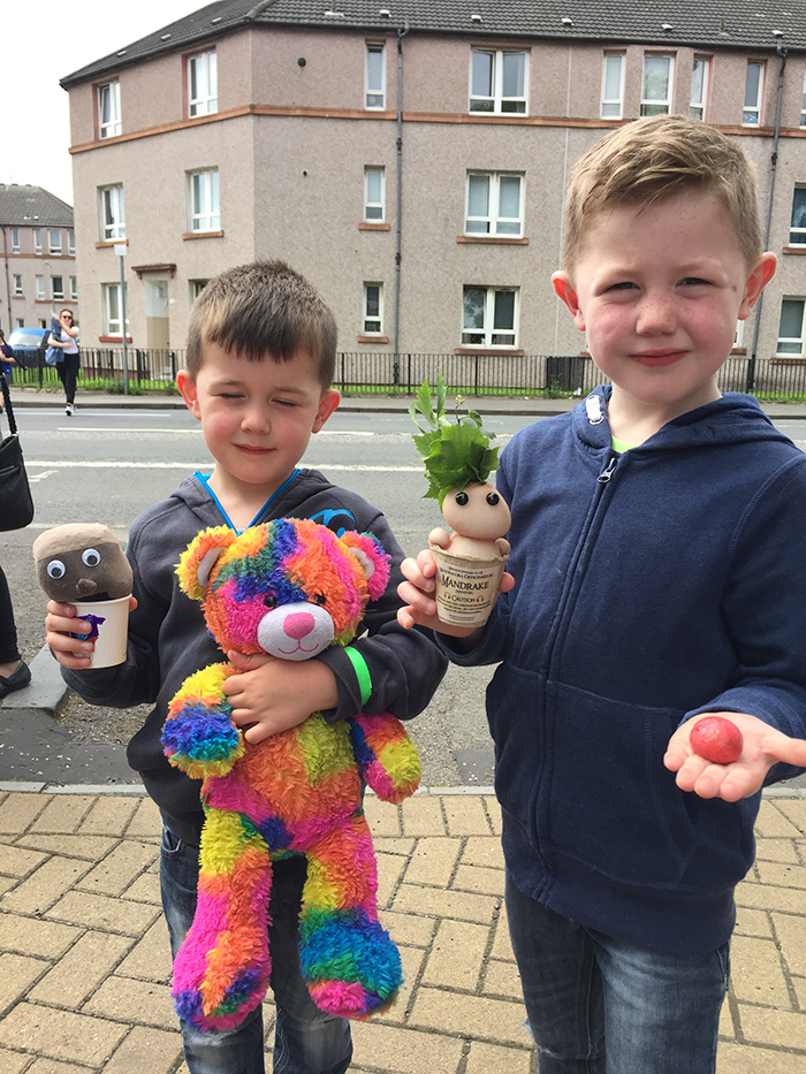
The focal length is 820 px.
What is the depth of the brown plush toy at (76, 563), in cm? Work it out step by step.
Edges: (35, 564), (129, 564)
Real size: about 17.5 cm
Size in the image = 129 - 35 = 94 px
Depth = focal length * real size / size in the image = 820 * 17.5 / 94 = 152.7 cm
